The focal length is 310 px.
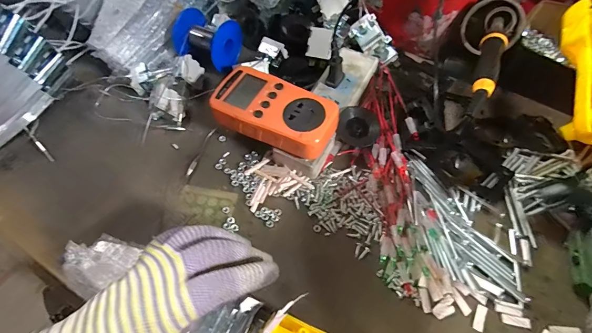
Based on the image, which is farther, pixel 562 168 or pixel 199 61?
pixel 199 61

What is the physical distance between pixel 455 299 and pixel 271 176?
213 mm

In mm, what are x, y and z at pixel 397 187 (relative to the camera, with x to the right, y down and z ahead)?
(106, 22, 326)

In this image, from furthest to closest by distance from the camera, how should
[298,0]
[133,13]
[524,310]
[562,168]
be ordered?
[298,0] → [133,13] → [562,168] → [524,310]

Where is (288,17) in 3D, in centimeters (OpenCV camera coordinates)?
(-1.0, -20.2, 41.9)

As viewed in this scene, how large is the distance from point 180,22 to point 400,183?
332 millimetres

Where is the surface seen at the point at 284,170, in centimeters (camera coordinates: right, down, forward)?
(-1.3, 0.5, 34.2)

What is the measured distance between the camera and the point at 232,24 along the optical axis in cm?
39.9

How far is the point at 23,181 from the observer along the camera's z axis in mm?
342

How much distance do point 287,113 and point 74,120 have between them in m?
0.280

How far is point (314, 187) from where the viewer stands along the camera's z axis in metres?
0.331

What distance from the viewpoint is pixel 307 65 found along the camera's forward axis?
15.97 inches

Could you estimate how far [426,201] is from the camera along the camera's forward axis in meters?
0.321

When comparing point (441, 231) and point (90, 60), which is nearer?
point (441, 231)

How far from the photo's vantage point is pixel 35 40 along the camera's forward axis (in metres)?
0.353

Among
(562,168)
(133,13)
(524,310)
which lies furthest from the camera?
(133,13)

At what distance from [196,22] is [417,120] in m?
0.313

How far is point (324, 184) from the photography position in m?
0.334

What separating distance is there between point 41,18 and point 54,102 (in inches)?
3.87

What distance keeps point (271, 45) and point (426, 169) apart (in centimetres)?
24.6

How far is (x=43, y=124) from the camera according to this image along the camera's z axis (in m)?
0.379

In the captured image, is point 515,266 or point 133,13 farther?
point 133,13

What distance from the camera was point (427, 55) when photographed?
0.427 metres
